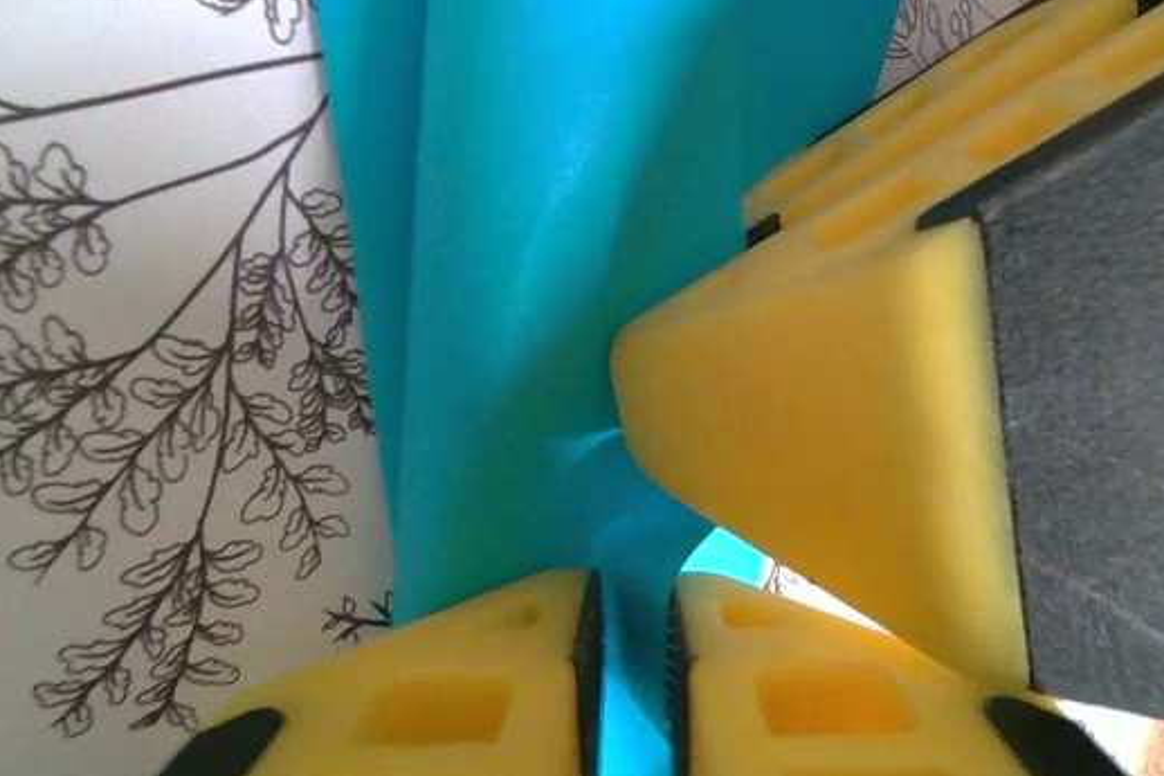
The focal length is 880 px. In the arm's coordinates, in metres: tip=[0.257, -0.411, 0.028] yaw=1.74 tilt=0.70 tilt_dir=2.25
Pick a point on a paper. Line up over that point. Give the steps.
Paper: pixel (520, 86)
Spot straight below the gripper: (633, 609)
Offset right in the image ~ -0.013 m
Offset up in the image ~ 0.054 m
Image right, in the arm's axes = (cos(yaw), sin(yaw)) = (cos(1.74), sin(1.74)) = (-0.168, 0.986)
Image up, in the arm's axes = (-sin(yaw), cos(yaw)) = (-0.986, -0.168)
Move = offset right * image right + offset up * image up = -0.013 * (-0.168, 0.986) + 0.054 * (-0.986, -0.168) = (-0.051, -0.022) m
Goal = tip + move = (0.257, -0.411) + (-0.051, -0.022) = (0.206, -0.433) m
Length of the move = sqrt((-0.051)**2 + (-0.022)**2) = 0.056 m
Lined up to begin with (within 0.02 m)? 0.056 >= 0.02, so no
